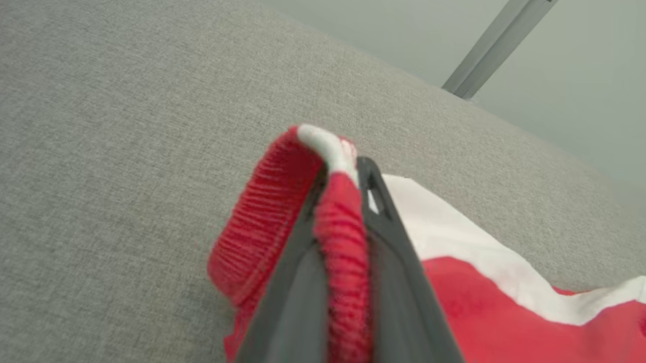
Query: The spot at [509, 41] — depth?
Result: From where the picture was taken, the spot at [509, 41] is about 63.1 centimeters away.
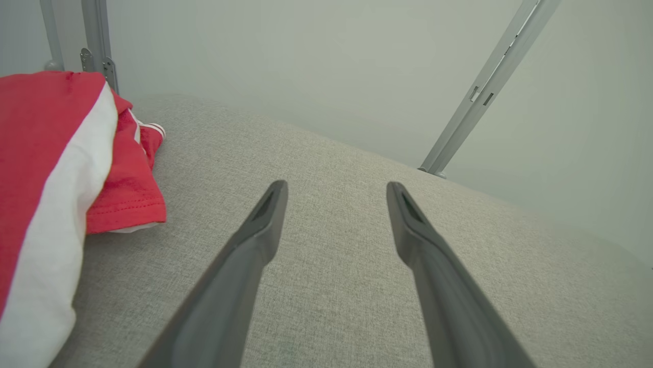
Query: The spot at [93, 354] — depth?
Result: From where the picture was taken, the spot at [93, 354] is about 13.2 centimeters away.
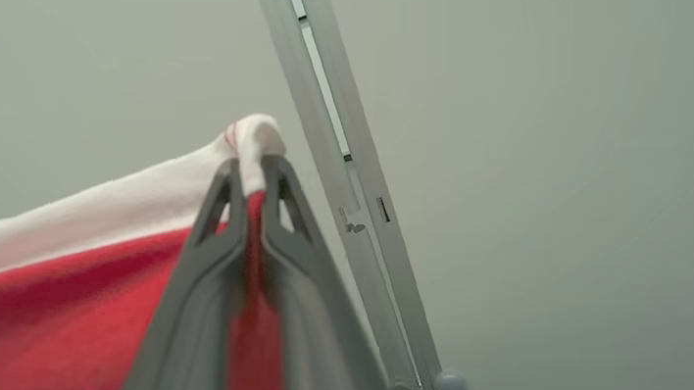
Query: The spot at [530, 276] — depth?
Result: From where the picture was taken, the spot at [530, 276] is about 66.9 centimeters away.
